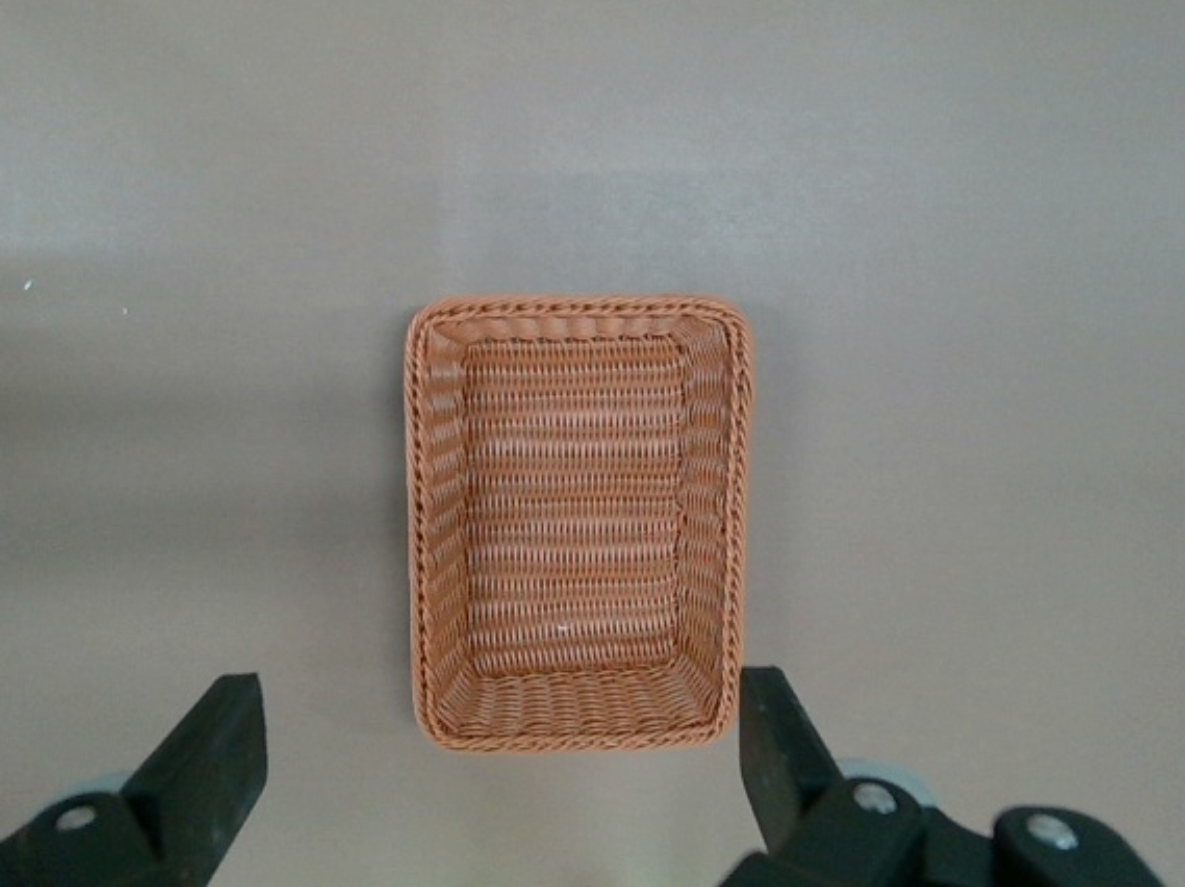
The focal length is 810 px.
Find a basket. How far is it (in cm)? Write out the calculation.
Position in the image: (577, 423)
Endpoints: (577, 299), (581, 749)
Size in pixels = √((581 − 577)² + (749 − 299)²) = 450 px
True size ≈ 33.6 cm
Depth = focal length × true size / size in pixels = 810 × 33.6 / 450 = 60.5 cm
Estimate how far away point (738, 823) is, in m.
0.677
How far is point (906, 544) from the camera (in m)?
0.648
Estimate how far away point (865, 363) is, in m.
0.627
